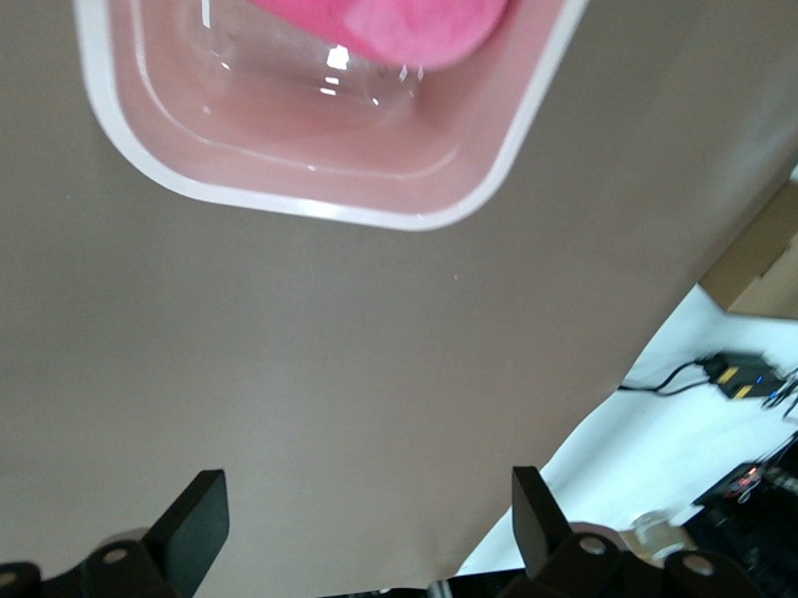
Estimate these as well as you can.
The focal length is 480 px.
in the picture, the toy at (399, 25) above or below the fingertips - Above.
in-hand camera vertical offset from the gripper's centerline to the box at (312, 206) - 0.102 meters up.
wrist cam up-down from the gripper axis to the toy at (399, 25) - 0.219 meters up.
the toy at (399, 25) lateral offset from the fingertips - 0.011 meters right.
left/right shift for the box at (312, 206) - 0.042 meters left.
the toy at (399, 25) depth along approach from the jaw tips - 0.170 meters.
